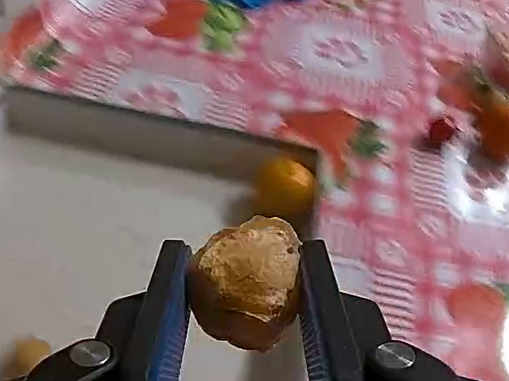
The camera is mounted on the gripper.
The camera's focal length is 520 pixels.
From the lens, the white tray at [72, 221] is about 28.3cm away.
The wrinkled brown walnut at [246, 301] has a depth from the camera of 10.3cm.
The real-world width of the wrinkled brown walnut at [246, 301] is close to 2.3cm.
